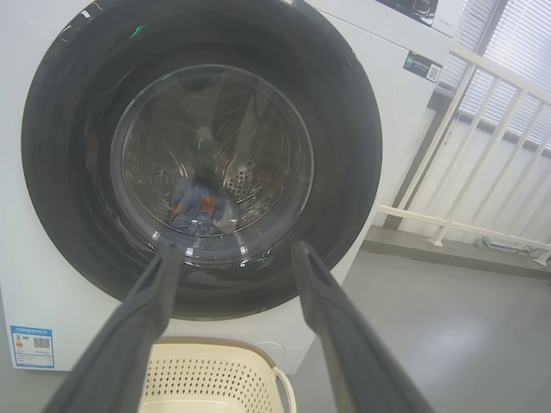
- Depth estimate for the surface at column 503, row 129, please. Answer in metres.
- Close to 1.54 m.
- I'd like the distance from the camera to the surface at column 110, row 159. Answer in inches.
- The camera is 15 in from the surface at column 110, row 159.
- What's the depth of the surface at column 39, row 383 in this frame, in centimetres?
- Roughly 46 cm.
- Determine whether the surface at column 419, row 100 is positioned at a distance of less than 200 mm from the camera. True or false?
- false
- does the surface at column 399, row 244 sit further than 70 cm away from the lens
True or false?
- true
